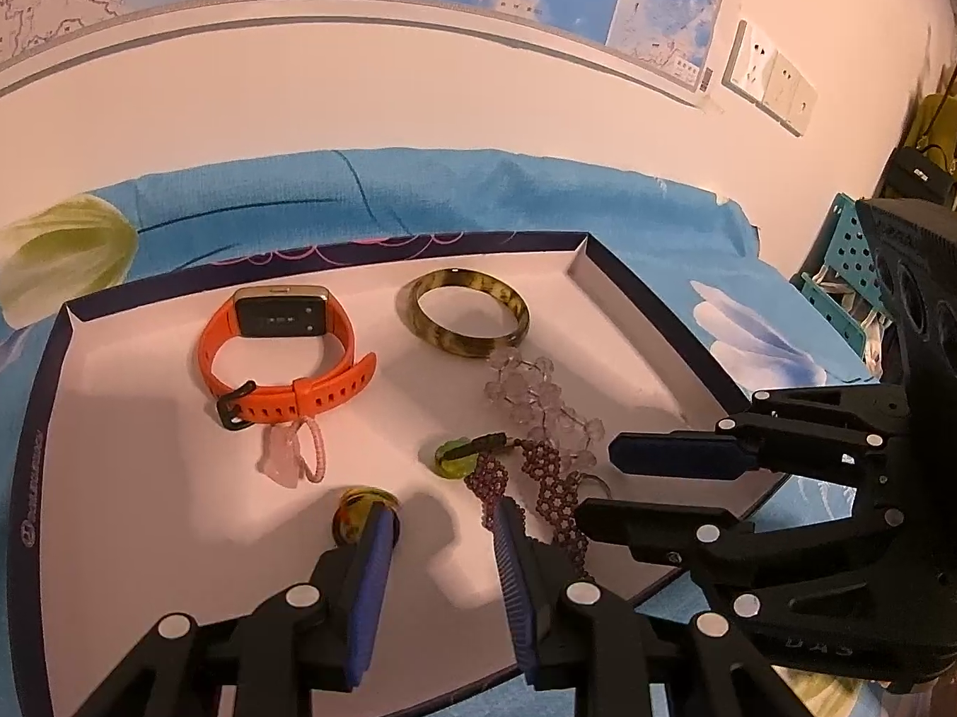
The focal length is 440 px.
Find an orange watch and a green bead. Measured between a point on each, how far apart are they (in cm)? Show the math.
Orange watch: at (286, 310), depth ≈ 17.6 cm
Green bead: at (447, 467), depth ≈ 15.3 cm
Difference across the image ≈ 9.3 cm
Depth difference = 17.6 − 15.3 = 2.3 cm
Straight-line distance = √(difference across the image² + depth difference²) = √(9.3² + 2.3²) = 9.6 cm
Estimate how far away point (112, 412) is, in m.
0.14
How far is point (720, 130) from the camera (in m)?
0.34
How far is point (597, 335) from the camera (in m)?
0.23
